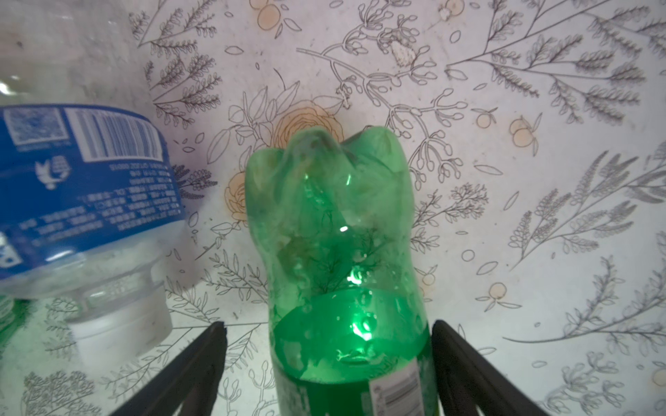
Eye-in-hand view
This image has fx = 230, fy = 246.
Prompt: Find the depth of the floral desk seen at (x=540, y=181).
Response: 0.116 m from the camera.

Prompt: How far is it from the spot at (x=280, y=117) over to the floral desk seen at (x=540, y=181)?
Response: 0.135 m

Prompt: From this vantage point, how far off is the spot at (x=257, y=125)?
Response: Close to 0.125 m.

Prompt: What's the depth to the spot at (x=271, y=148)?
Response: Estimated at 0.123 m.

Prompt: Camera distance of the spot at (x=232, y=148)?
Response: The camera is 0.126 m from the spot at (x=232, y=148).

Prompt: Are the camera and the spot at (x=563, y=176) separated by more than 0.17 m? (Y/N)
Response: N

